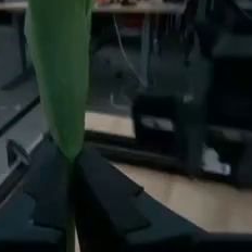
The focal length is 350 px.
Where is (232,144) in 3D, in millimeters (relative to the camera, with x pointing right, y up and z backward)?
(96, -16, -362)

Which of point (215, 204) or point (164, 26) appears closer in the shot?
point (215, 204)

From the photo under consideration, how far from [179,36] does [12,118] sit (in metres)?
1.961

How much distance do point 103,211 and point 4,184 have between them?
545 mm

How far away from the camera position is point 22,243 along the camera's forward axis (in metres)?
0.034

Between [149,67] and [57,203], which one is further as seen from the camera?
[149,67]

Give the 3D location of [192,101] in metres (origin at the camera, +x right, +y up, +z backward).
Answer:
(0.060, 0.023, -0.352)

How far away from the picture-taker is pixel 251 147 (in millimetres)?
342

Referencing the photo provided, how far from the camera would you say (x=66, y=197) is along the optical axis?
0.074 m

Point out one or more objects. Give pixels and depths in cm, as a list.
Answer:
- green leaf (57,2): 8.7 cm

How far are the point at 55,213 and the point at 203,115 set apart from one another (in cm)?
29.6

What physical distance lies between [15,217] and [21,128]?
7.982 feet

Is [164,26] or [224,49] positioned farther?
[164,26]

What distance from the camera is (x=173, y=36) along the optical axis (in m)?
3.669

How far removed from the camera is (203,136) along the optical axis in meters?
0.349

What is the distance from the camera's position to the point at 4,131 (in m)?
2.343

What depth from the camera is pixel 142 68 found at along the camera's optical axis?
316.7 cm

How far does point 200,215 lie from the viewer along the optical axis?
0.573 metres
